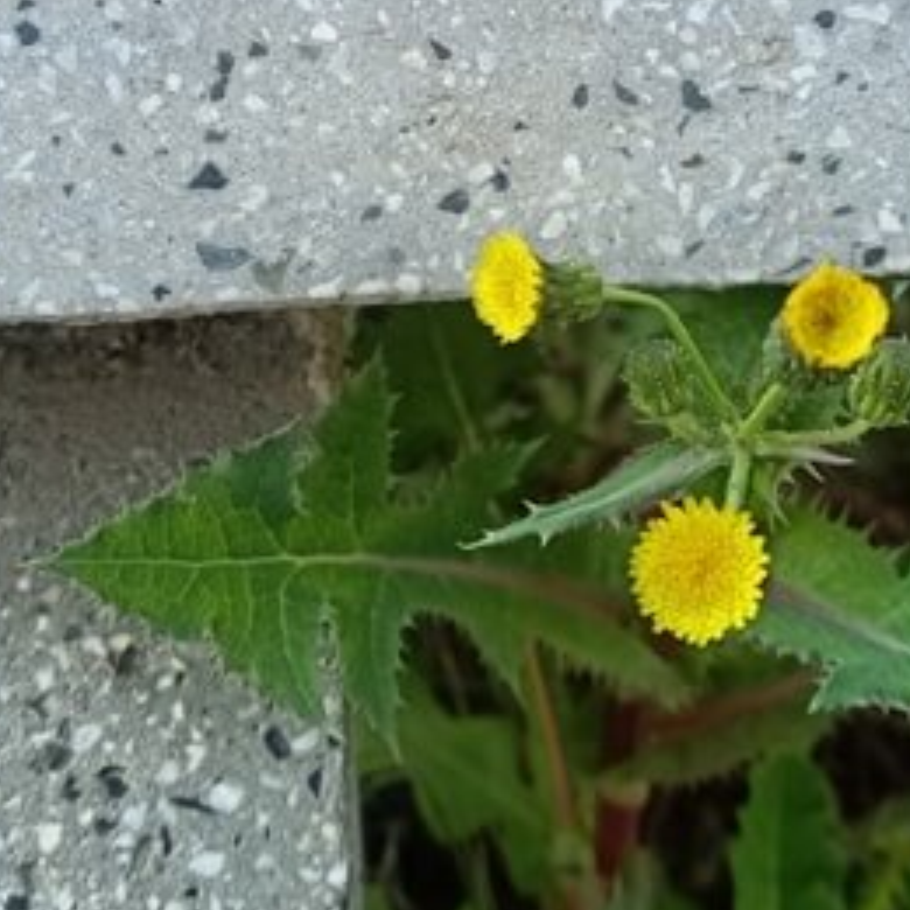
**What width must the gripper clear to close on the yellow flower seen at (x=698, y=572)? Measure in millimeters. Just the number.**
26

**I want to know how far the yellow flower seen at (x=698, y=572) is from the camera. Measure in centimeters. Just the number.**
64.1

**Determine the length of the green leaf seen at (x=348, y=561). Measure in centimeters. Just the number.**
13.0

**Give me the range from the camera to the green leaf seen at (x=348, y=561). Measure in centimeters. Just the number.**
70.7

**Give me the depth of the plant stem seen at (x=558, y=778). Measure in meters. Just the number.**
0.789

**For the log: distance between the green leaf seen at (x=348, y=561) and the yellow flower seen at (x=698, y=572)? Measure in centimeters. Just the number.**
9.6

